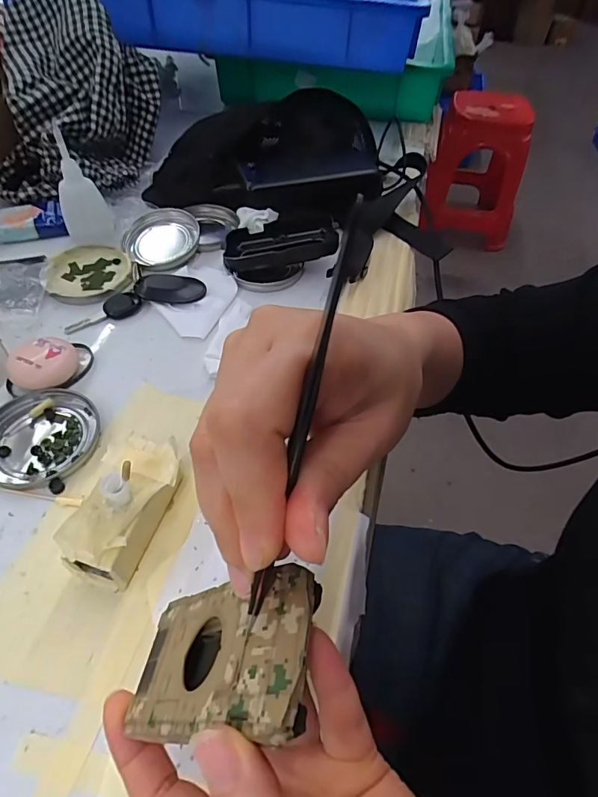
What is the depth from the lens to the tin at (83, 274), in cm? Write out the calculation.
Edges: (44, 275), (132, 276)
Physical size across the view ≈ 8.4 cm
Size in the image = √((132 - 44)² + (276 - 275)²) = 88 px
Focal length ≈ 440 px
Depth = focal length · physical size / size in the image = 440 · 8.4 / 88 = 42.0 cm
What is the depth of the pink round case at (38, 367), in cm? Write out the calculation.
Edges: (6, 364), (79, 364)
Physical size across the view ≈ 5.6 cm
Size in the image = 79 - 6 = 73 px
Depth = focal length · physical size / size in the image = 440 · 5.6 / 73 = 33.8 cm
